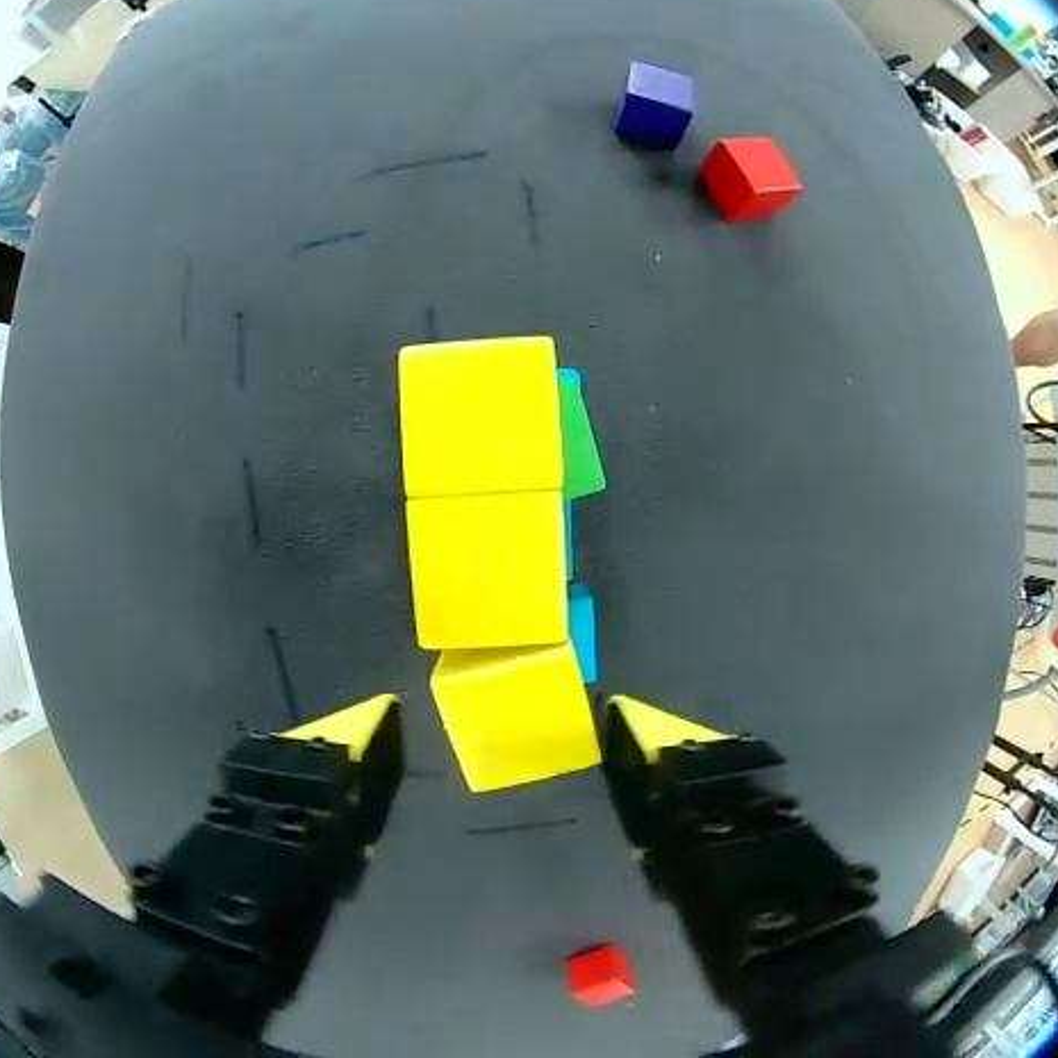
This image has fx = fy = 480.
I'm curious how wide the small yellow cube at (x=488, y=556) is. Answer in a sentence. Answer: It measures about 29 mm.
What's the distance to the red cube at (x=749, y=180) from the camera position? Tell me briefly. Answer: 138 mm.
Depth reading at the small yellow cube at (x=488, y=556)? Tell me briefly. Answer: About 91 mm.
